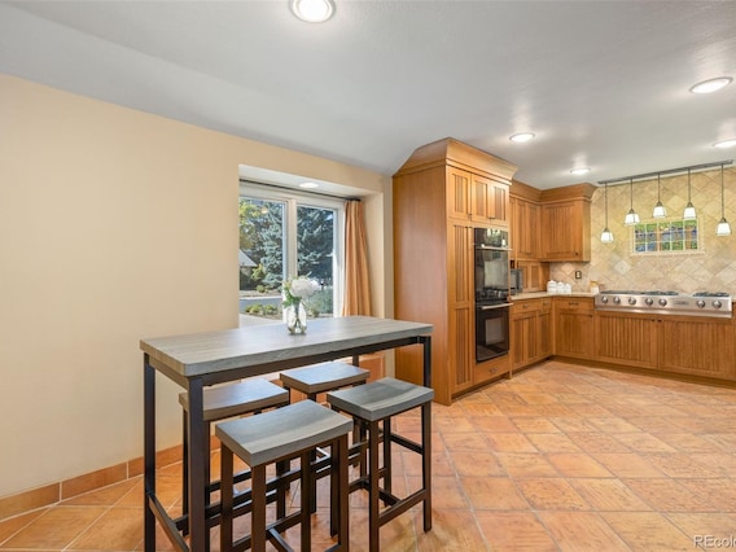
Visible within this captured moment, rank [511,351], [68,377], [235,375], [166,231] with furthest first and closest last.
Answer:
[511,351]
[166,231]
[68,377]
[235,375]

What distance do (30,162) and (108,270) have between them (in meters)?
0.65

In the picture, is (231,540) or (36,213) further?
(36,213)

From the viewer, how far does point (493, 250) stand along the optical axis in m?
3.88

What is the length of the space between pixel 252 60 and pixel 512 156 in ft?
9.05

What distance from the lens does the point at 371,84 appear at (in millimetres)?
2313

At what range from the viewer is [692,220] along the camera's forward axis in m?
4.51

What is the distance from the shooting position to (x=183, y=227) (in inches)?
96.2

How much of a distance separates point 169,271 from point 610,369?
4982 millimetres

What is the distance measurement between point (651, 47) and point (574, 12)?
621mm

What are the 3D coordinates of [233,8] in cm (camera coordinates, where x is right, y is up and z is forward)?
(-59, 118, 163)

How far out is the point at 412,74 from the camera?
2.20 metres

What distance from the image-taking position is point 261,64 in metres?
2.06

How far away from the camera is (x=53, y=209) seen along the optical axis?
6.49ft

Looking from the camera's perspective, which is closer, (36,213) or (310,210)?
(36,213)

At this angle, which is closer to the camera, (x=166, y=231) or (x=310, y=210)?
(x=166, y=231)

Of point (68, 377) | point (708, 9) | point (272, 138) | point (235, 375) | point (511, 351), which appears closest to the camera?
point (235, 375)

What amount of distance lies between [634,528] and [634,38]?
2415mm

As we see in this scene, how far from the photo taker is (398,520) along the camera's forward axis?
6.06ft

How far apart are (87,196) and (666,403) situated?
190 inches

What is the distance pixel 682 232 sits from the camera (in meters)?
4.59

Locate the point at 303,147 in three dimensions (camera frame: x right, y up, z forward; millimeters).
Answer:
(-528, 1060, 3035)

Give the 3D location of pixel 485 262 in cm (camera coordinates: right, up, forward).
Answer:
(119, 14, 379)
